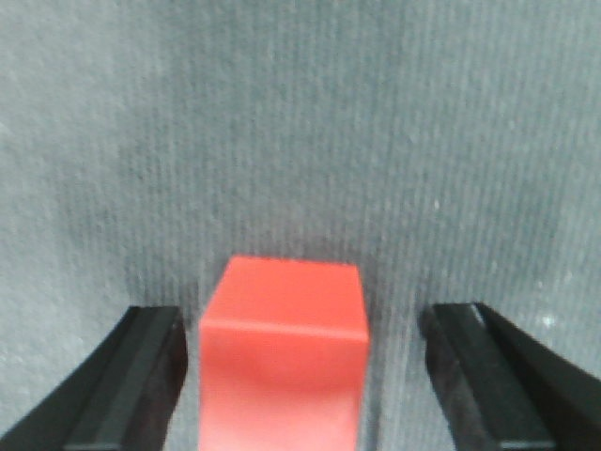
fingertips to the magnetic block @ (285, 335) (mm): 32
